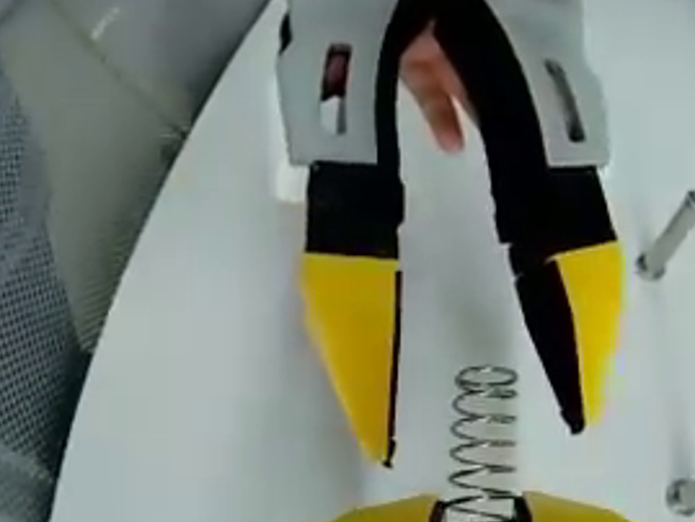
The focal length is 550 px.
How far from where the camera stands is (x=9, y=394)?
215 mm

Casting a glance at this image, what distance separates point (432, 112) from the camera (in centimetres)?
20.1

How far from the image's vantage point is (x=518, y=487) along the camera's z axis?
19.7 centimetres

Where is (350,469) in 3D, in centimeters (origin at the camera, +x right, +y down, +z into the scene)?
(-0.1, 8.1, 20.5)

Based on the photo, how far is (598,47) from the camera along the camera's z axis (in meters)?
0.373

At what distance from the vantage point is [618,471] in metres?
0.196

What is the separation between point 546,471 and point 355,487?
0.253 ft

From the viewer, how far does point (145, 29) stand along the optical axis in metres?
0.333

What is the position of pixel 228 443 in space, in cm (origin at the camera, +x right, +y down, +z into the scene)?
(-5.1, 7.3, 21.3)

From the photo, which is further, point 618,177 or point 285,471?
point 618,177

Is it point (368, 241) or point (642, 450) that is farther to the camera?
point (642, 450)

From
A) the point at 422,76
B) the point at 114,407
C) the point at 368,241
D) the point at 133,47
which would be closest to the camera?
the point at 368,241

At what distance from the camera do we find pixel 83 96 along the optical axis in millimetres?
293

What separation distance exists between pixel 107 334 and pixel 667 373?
26.5 centimetres

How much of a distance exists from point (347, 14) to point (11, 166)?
0.208 m

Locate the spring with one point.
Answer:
(487, 474)

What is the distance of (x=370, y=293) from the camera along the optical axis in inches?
4.94

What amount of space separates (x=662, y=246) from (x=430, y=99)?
0.138 meters
